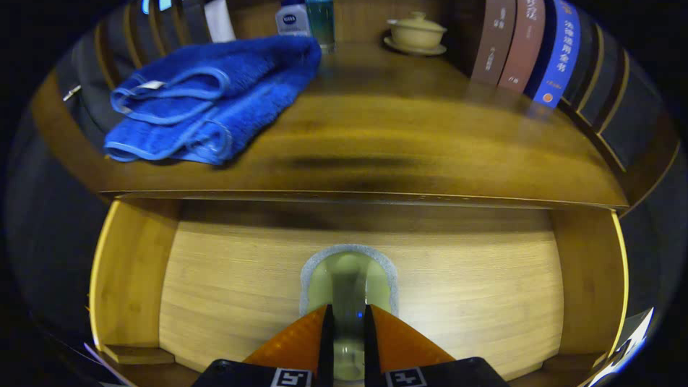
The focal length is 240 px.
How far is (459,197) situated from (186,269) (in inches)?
10.87

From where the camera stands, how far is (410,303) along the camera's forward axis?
0.611 ft

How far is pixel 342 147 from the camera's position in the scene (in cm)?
14.3

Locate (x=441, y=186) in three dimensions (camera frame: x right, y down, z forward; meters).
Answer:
(0.052, -0.005, 0.120)

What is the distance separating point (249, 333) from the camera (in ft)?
0.587

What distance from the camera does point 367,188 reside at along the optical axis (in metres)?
0.122

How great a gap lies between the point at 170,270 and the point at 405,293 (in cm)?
26.5

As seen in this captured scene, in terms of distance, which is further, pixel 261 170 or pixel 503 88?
pixel 503 88

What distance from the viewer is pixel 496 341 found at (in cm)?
15.5

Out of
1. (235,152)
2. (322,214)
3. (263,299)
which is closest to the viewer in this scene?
(235,152)

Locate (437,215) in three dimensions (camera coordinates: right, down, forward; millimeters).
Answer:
(98, 25, 233)

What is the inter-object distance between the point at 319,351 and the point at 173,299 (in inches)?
8.99

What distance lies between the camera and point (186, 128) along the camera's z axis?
0.421 ft

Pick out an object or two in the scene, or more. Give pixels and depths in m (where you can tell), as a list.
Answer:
- open drawer (230, 285): 0.204 m
- countertop (402, 140): 0.144 m
- lidded bowl (415, 32)
- pale cup (349, 285)
- blue towel (215, 100): 0.131 m

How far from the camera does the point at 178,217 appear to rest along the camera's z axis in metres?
0.243

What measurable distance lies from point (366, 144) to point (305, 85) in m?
0.107

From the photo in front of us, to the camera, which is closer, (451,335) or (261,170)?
(261,170)

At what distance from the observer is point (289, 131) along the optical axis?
0.156 meters
